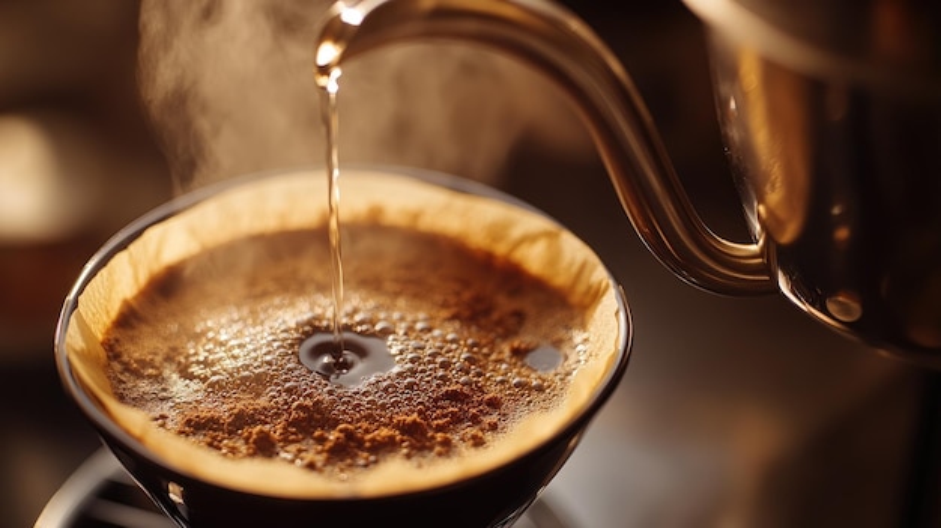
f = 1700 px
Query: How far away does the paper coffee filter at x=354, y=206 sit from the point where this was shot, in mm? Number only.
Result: 372
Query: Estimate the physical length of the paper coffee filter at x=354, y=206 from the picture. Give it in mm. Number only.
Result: 112
